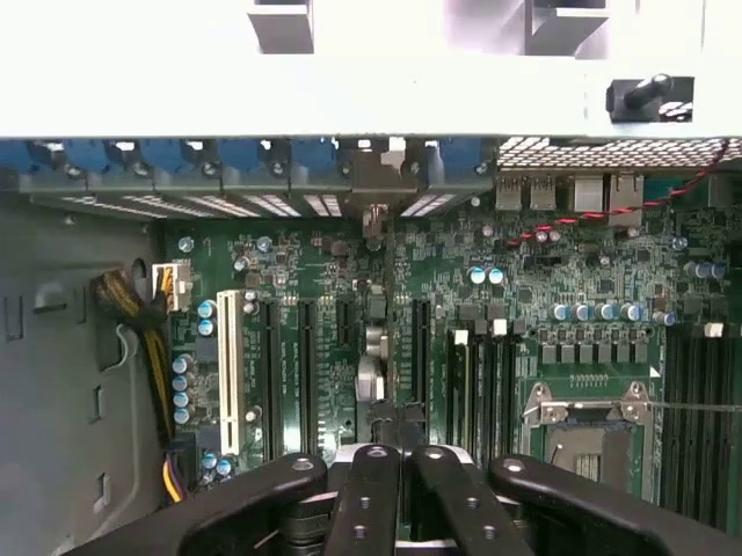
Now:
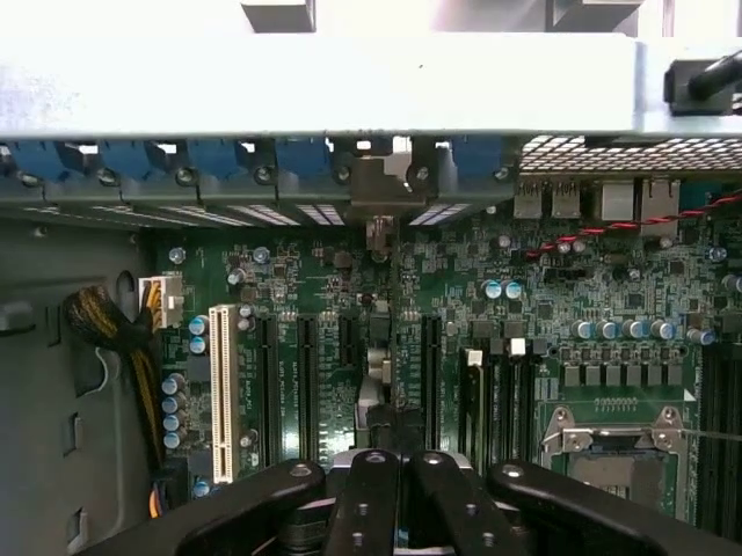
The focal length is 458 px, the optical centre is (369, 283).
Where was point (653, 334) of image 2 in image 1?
[622, 316]
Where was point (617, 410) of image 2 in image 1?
[590, 386]
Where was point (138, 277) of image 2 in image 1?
[151, 264]
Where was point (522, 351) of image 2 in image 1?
[503, 331]
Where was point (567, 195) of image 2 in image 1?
[544, 189]
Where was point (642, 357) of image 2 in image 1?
[613, 337]
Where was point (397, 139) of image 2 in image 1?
[392, 139]
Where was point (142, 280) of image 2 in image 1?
[155, 267]
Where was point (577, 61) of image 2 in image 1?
[538, 79]
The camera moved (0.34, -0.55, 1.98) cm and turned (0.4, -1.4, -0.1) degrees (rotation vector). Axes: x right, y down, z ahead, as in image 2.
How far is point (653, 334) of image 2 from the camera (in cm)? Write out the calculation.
In image 1: (622, 316)
Lens distortion: small
With the camera's turn undone = (622, 316) rotated by (-0.4, 1.4, 0.1) degrees = (637, 320)
Shift in x = 637 - 653 = -16 px
Pixels from centre = 637 - 369 = 268 px
Depth = (focal length × move right - pixels from centre × move ahead) / shift = (458 × 0.34 - 268 × 1.98) / (-16) = (155.72 - 530.64) / (-16) = -374.92 / (-16) = 23.4 cm
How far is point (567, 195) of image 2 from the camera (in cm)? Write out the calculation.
In image 1: (544, 189)
Lens distortion: small
With the camera's turn undone = (544, 189) rotated by (-0.4, 1.4, 0.1) degrees = (557, 192)
Shift in x = 557 - 567 = -10 px
Pixels from centre = 557 - 369 = 188 px
Depth = (focal length × move right - pixels from centre × move ahead) / shift = (458 × 0.34 - 188 × 1.98) / (-10) = (155.72 - 372.24) / (-10) = -216.52 / (-10) = 21.7 cm
